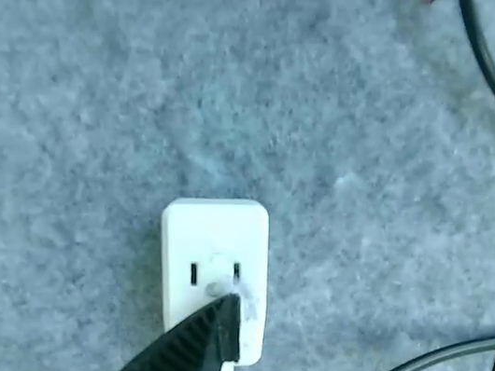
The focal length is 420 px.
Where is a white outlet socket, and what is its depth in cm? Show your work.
Position in the image: (214, 275)
Edges: (162, 288), (266, 288)
Size in pixels = 266 - 162 = 104 px
Real size ~ 3.1 cm
Distance from the camera = focal length * real size / size in pixels = 420 * 3.1 / 104 = 12.5 cm
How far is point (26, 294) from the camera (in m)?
0.132
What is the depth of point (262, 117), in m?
0.130
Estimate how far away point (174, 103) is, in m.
0.128
